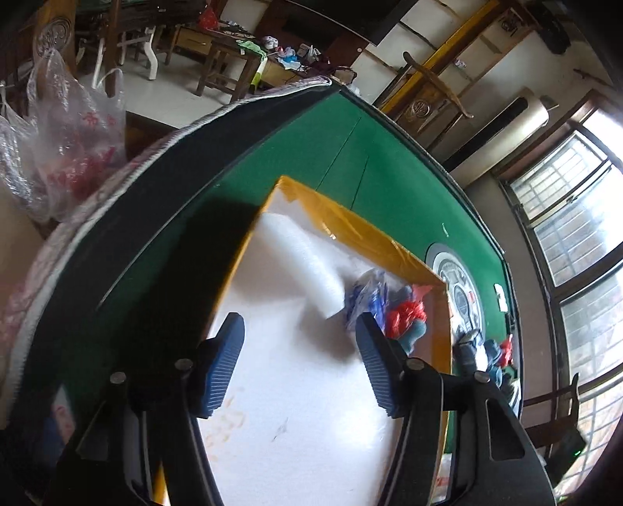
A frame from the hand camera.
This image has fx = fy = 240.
### Measure point (496, 167) to point (397, 129), straight line. [centimetres] Round it. Answer in JSON.
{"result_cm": 183}

### Checking: how far is point (310, 179) from my camera right now (centimetres)? Round it. Answer in JSON.
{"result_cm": 26}

### whether point (384, 365) is farther from the viewer than point (293, 454)
Answer in JSON.
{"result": false}

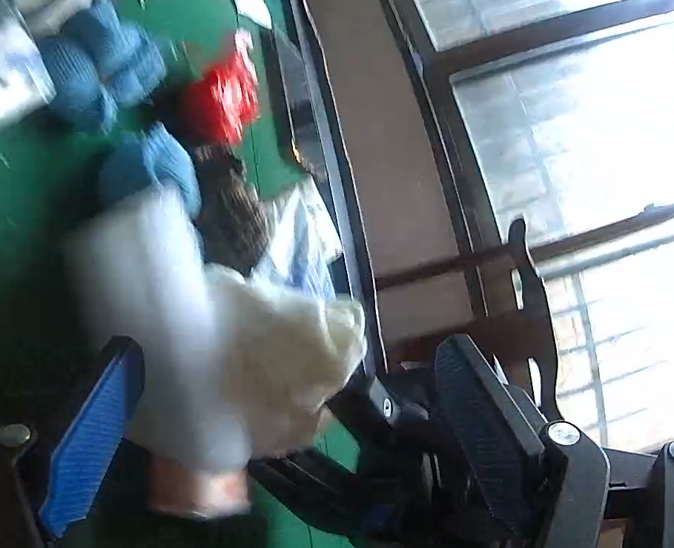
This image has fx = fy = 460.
### Measure point (418, 109) to point (470, 170), straight line. [centimetres] Round it. Answer in JSON.
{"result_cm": 21}

### Checking: how far is point (418, 109) from my camera right now (centimetres)? Round it. Answer in JSON.
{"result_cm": 112}

